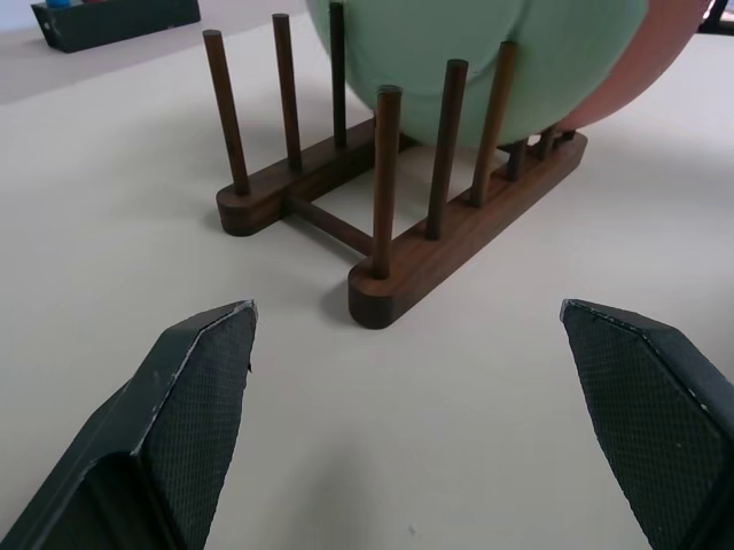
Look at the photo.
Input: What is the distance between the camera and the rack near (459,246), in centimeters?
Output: about 21.7 centimeters
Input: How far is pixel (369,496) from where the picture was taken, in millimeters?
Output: about 140 millimeters
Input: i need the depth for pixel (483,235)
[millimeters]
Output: about 236 millimeters
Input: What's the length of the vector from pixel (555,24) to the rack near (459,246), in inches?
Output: about 4.0 inches
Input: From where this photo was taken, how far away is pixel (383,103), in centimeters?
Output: about 15.0 centimeters
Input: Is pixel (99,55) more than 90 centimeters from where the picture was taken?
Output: nope
